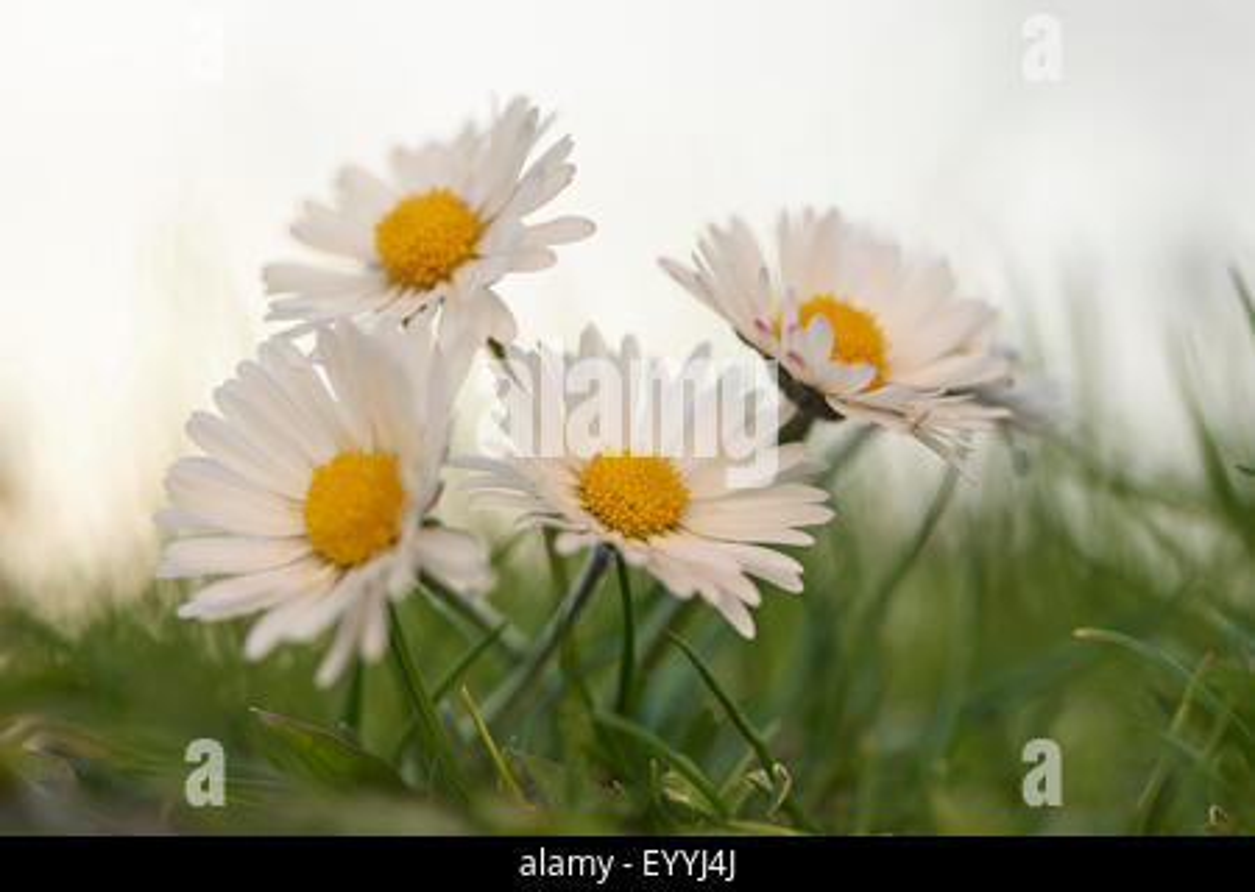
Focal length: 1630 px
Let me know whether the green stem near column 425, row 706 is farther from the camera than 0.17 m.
No
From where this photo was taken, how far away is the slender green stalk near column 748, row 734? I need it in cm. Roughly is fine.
Looks like 11 cm.
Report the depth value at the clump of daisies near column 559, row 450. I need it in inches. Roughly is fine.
Estimated at 4 in.
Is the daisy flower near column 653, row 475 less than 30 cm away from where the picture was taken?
Yes
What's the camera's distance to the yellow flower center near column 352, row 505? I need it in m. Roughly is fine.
0.10 m from the camera.
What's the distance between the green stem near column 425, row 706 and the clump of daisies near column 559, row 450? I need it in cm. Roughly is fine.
Roughly 2 cm in a straight line.
